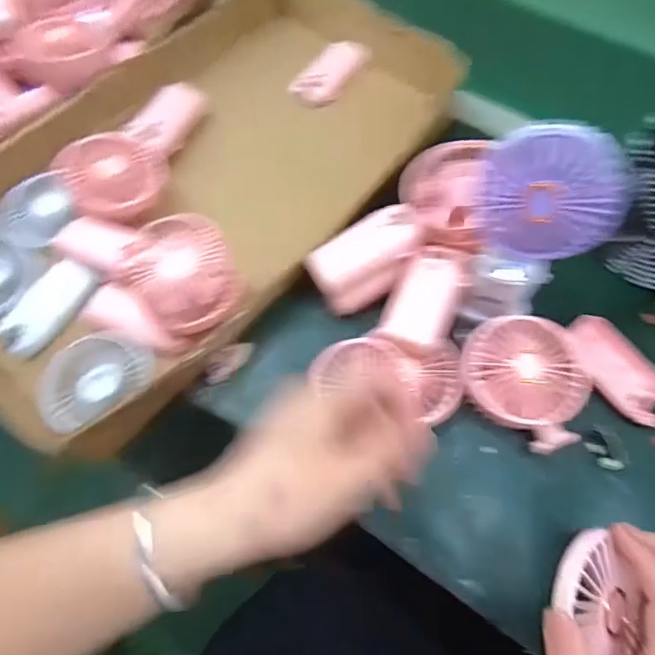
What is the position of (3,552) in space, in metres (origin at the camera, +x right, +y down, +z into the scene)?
(-0.183, 0.127, 0.283)

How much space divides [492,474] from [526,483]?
0.087 ft

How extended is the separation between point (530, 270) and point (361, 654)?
393mm

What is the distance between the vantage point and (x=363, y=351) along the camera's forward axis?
41.8cm

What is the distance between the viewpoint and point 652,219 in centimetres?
40.1

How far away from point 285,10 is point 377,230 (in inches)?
13.03

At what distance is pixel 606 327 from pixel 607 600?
0.220m

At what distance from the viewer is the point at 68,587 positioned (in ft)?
0.959

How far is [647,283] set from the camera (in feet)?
1.443

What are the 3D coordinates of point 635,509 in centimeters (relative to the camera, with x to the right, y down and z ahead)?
(23.2, 13.7, 37.7)

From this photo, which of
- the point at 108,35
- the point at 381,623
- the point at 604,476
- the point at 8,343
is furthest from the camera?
the point at 108,35

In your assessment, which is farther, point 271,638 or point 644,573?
point 271,638

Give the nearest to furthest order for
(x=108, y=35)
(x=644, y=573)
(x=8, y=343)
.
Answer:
1. (x=644, y=573)
2. (x=8, y=343)
3. (x=108, y=35)

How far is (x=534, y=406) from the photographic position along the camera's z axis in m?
0.380

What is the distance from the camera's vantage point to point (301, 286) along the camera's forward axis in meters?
0.460

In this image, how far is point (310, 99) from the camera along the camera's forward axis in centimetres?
55.7

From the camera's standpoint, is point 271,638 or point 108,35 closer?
point 271,638

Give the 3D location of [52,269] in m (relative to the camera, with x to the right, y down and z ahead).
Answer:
(-0.256, -0.054, 0.466)

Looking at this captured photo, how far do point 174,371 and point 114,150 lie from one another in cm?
23.6

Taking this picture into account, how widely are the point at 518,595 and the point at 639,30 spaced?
83.0cm

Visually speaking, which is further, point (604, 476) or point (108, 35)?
point (108, 35)

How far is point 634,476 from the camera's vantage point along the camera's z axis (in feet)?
1.263

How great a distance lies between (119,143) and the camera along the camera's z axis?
490mm
